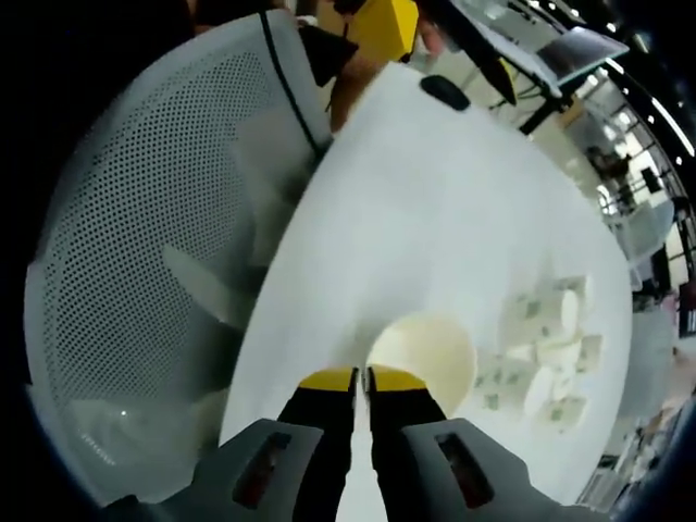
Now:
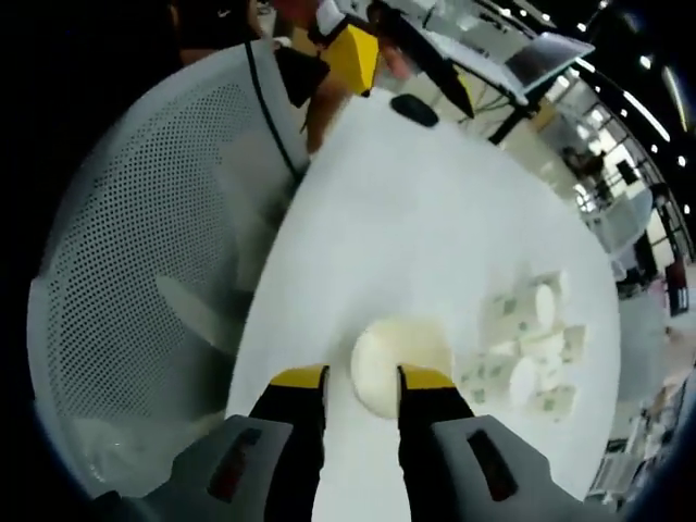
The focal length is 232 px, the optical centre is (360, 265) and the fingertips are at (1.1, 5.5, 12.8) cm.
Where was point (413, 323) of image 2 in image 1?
[433, 319]
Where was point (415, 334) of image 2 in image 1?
[434, 331]
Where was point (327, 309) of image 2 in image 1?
[345, 294]
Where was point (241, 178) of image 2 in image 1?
[259, 153]
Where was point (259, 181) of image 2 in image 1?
[278, 155]
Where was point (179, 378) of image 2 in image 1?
[186, 356]
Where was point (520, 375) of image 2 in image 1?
[538, 384]
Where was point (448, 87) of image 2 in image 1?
[488, 68]
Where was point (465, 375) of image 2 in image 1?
[480, 379]
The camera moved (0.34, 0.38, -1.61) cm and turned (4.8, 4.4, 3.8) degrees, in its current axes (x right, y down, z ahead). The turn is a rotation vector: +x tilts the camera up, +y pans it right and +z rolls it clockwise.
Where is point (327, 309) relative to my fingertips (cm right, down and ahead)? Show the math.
Match in image 1: (345, 294)
Lens distortion: small
Corrected for the turn = (345, 294) rotated by (-4.8, -4.4, -3.8) degrees = (329, 316)
Shift in y = 316 - 309 = 7 px, too small to triangulate
Estimated depth ≈ 20.8 cm
Right of the camera ≈ -2.9 cm
Down from the camera ≈ 4.1 cm
Offset = (right, down, depth) - fingertips = (-2.9, 4.1, 20.8) - (1.1, 5.5, 12.8) = (-4.0, -1.4, 8.0) cm
Between the fingers? no
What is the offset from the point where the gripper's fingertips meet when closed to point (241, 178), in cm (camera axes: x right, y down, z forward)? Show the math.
Match in image 1: (259, 153)
Lens distortion: too large to triangulate
Estimated depth ≈ 17.9 cm
Right of the camera ≈ -10.7 cm
Down from the camera ≈ -7.8 cm
Offset = (right, down, depth) - fingertips = (-10.7, -7.8, 17.9) - (1.1, 5.5, 12.8) = (-11.8, -13.3, 5.1) cm
Between the fingers? no
